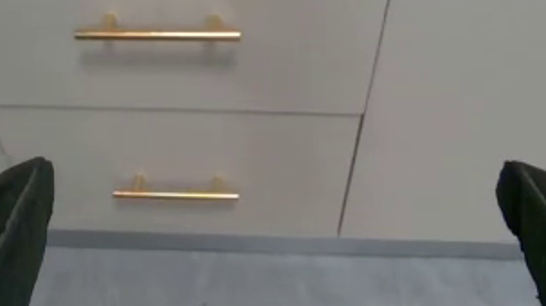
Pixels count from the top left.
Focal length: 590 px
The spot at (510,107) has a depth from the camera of 25.8in.
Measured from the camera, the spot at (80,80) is 24.5in away.
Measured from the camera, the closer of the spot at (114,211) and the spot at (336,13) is the spot at (336,13).
